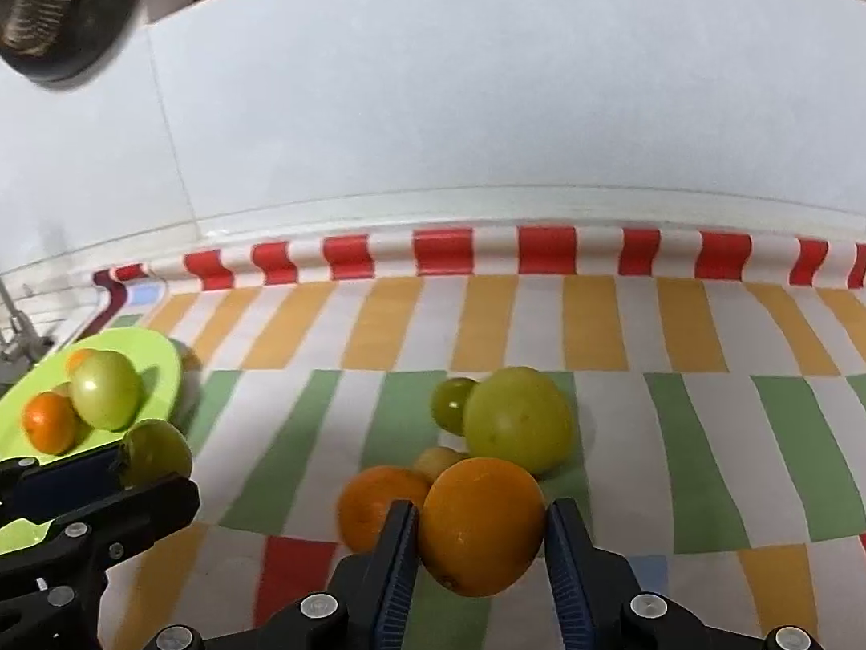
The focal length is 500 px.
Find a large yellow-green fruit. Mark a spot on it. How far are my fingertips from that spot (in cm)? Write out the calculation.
Where the fingertips would meet: pixel (485, 516), depth ≈ 12.9 cm
Large yellow-green fruit: pixel (517, 420), depth ≈ 19.8 cm
Ahead = object depth - fingertip depth = 19.8 - 12.9 = 6.9 cm
Right of the fingertips ≈ 1.3 cm
Down from the fingertips ≈ -2.0 cm
Straight-line distance = √(ahead² + right² + down²) = √(6.9² + 1.3² + (-2.0)²) = 7.3 cm
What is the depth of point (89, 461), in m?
0.13
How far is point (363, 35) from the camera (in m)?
0.27
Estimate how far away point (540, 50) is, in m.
0.27
